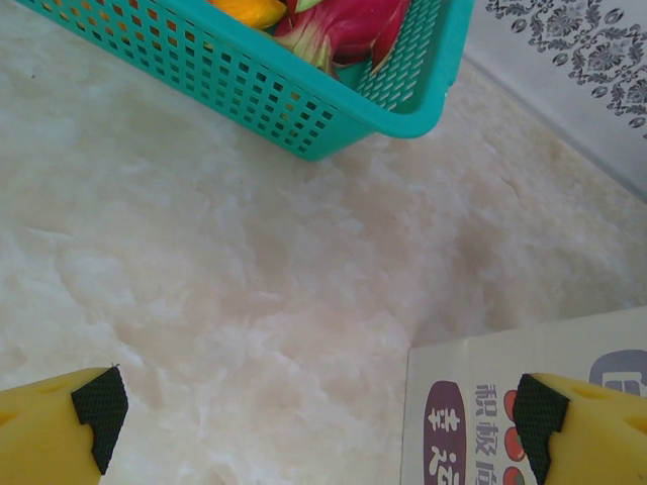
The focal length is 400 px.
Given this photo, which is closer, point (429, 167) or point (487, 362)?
point (487, 362)

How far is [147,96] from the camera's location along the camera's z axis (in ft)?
0.894

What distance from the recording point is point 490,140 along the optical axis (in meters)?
0.400

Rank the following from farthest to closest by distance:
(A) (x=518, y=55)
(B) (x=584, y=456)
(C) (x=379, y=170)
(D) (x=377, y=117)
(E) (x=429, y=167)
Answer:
1. (A) (x=518, y=55)
2. (E) (x=429, y=167)
3. (C) (x=379, y=170)
4. (D) (x=377, y=117)
5. (B) (x=584, y=456)

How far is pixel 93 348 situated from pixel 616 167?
1.949 feet

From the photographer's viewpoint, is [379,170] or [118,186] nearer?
[118,186]

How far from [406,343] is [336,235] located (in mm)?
93

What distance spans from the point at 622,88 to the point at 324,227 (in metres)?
0.384

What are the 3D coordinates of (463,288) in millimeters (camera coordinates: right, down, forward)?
(119, 35, 323)

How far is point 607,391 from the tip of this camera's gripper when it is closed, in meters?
0.060

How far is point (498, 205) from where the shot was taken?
37.2cm

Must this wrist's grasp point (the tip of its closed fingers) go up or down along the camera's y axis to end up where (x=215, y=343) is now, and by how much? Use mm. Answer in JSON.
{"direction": "down", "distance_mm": 24}

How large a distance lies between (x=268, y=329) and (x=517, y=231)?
0.844 feet

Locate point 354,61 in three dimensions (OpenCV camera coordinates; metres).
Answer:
(0.031, -0.153, 0.329)

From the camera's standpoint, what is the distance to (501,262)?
13.78 inches

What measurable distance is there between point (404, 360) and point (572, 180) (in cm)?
30.7

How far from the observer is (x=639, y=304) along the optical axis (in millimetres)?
406

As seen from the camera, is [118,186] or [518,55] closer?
[118,186]

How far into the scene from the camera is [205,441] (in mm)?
217

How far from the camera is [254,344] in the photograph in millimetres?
245

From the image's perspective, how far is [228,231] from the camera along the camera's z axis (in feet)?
0.861

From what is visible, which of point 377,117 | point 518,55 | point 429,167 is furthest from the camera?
point 518,55

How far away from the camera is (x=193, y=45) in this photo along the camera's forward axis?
0.218 metres

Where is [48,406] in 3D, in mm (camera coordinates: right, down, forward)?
(-49, 30, 72)

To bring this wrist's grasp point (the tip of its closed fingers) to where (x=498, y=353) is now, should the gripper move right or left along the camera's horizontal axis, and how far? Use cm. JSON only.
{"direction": "right", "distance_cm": 9.6}

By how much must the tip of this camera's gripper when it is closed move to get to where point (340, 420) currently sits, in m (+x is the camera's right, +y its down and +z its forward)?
(0.014, 0.076, 0.155)

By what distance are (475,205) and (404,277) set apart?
0.370 ft
